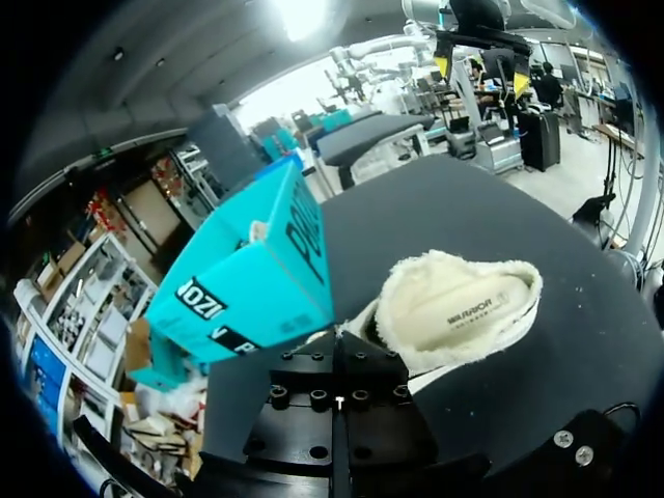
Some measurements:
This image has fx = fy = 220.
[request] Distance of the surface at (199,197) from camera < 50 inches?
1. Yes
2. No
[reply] 2
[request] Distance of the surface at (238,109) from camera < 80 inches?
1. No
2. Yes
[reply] 1
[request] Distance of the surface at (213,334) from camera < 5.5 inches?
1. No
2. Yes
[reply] 1
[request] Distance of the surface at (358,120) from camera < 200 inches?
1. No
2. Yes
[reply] 2
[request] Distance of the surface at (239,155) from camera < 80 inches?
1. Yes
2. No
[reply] 1
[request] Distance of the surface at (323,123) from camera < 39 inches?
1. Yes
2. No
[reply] 2
